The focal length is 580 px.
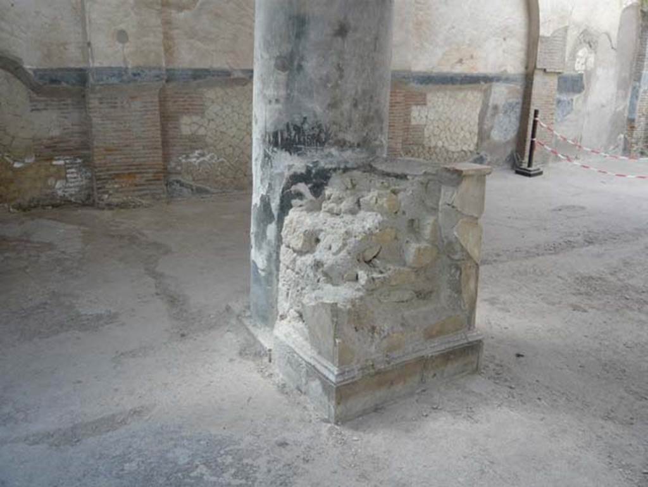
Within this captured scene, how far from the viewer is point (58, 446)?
103 inches

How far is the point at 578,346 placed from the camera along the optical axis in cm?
377

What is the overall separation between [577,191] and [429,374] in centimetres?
647

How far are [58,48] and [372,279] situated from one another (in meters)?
5.16

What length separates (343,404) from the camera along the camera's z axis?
9.20 ft

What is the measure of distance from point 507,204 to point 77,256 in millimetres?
5266

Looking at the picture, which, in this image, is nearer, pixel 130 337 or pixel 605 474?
pixel 605 474

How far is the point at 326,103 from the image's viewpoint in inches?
125

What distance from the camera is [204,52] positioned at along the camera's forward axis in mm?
7152

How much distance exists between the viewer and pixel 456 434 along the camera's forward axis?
9.02 ft

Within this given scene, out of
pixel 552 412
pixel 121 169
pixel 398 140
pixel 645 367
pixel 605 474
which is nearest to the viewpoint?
pixel 605 474

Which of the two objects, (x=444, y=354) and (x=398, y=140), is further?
(x=398, y=140)

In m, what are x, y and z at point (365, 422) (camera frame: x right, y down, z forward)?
(0.20, 0.86, 2.82)

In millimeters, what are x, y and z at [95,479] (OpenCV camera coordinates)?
(-939, 966, 2396)

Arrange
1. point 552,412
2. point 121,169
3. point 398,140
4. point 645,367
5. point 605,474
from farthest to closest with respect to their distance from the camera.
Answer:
point 398,140, point 121,169, point 645,367, point 552,412, point 605,474

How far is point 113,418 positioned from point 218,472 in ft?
2.30

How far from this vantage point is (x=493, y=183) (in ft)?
29.9

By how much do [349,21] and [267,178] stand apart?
3.22 ft

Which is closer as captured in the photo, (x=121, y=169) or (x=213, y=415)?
(x=213, y=415)

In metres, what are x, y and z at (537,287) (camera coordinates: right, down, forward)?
(1.75, 0.36, 4.78)

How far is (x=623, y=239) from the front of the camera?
20.2 ft

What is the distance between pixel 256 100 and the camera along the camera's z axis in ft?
11.2

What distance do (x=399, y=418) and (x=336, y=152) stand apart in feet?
4.81
